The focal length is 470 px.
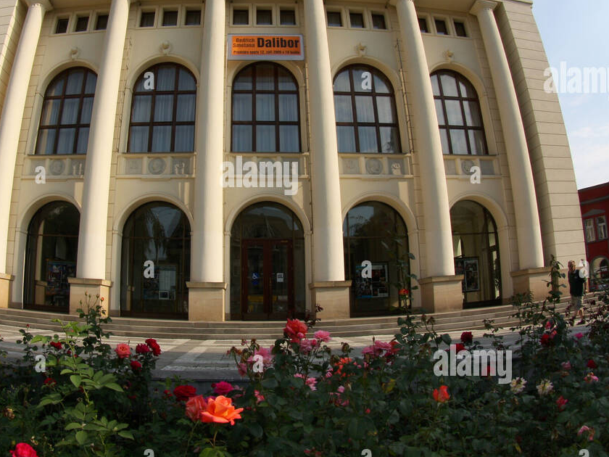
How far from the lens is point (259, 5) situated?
715 inches

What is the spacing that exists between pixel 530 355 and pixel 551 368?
1.41 feet

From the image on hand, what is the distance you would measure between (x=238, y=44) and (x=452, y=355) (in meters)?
15.9

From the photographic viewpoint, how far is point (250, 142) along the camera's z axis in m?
17.0

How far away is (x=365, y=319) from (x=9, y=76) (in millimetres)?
15706

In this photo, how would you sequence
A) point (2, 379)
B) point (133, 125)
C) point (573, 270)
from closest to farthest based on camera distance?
point (2, 379), point (573, 270), point (133, 125)

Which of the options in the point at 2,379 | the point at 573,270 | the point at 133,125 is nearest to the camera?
the point at 2,379

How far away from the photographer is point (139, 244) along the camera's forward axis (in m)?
16.3

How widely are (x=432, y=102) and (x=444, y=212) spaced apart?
4018 mm

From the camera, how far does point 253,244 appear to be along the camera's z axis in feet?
54.3

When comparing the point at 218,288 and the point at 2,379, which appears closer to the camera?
the point at 2,379

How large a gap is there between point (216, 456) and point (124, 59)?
1790 centimetres

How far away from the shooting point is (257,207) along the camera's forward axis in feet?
54.9

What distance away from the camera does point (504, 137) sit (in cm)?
1835

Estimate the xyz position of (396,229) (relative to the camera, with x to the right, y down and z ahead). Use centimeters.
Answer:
(329, 1, 1740)

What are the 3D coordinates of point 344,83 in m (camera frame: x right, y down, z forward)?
(1.49, -5.62, 18.15)

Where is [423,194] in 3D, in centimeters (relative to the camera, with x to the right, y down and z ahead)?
(415, -122, 1707)

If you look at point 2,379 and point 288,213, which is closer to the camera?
point 2,379

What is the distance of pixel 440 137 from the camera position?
18156mm

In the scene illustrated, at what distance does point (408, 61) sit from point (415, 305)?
9046 millimetres

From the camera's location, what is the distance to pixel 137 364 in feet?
12.9

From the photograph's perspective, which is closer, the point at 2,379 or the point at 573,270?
the point at 2,379

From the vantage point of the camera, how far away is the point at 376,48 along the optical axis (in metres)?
18.4
